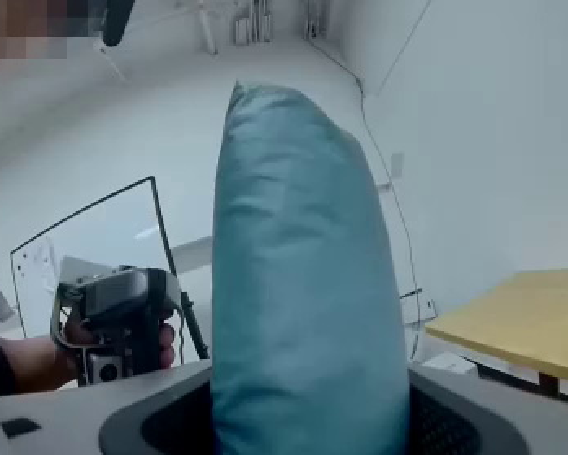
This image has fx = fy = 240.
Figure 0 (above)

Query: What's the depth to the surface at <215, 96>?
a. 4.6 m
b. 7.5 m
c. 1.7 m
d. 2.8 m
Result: c
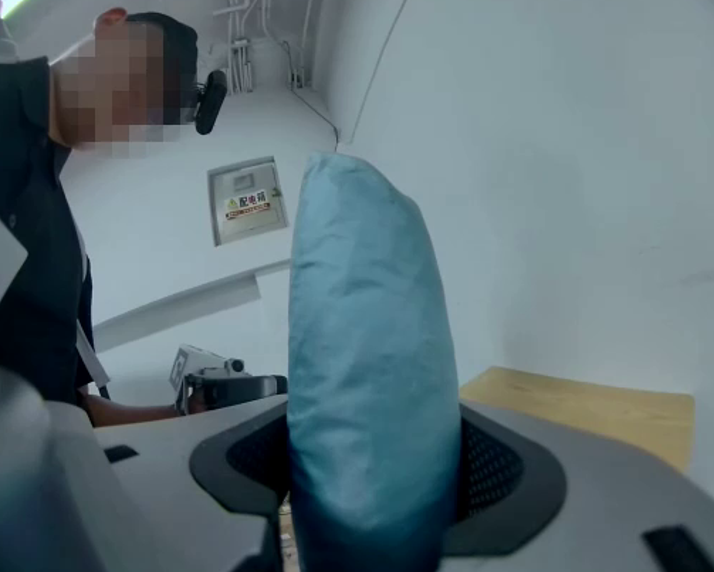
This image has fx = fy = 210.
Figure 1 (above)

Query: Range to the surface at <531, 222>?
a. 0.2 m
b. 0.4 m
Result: b
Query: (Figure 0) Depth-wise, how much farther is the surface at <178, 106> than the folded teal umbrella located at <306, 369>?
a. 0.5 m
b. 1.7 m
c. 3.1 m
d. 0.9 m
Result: b
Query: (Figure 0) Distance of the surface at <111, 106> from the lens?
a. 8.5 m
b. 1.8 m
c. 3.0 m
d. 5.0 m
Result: b
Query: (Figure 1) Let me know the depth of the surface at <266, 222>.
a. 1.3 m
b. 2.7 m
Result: a
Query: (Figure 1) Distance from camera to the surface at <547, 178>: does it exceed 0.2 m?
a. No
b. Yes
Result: b
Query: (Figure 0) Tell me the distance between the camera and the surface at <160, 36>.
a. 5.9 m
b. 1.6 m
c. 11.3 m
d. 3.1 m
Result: b
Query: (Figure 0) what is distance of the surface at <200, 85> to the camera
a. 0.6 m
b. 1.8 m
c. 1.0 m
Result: b
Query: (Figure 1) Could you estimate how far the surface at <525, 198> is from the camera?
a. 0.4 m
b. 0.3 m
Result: a
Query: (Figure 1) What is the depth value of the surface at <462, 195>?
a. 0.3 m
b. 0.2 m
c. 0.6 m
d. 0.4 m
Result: c
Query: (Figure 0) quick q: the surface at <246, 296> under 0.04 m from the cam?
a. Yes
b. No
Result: b
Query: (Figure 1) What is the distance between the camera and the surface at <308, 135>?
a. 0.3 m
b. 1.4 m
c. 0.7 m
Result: b
